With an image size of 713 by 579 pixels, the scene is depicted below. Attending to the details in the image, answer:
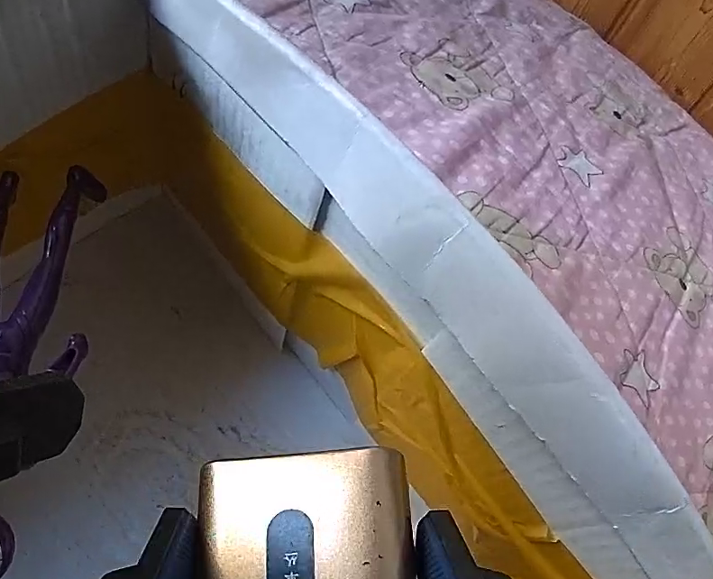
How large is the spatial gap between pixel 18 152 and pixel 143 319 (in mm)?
79

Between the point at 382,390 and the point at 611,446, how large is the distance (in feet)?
0.250

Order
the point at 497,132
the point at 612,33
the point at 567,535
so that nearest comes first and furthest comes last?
the point at 567,535 < the point at 497,132 < the point at 612,33

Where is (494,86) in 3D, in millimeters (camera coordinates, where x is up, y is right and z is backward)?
(127, 86, -320)

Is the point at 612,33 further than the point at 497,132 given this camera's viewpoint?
Yes

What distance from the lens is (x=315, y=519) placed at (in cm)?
10.3

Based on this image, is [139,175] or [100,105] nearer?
[100,105]

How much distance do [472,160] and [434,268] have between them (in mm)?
194

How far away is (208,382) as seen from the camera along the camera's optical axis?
0.635 feet

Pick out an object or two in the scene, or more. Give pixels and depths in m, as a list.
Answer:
- small gold case (304, 569): 0.097 m
- pink teddy-bear quilt (621, 127): 0.337 m

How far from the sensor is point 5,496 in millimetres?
157

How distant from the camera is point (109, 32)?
14.4 centimetres

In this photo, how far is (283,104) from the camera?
0.118 metres

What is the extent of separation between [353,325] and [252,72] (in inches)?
2.82

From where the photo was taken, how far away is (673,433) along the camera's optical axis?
0.235 m

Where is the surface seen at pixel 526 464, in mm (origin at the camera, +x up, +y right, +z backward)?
(-38, 38, -115)

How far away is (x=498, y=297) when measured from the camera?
9.8cm

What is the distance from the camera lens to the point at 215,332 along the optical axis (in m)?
0.202
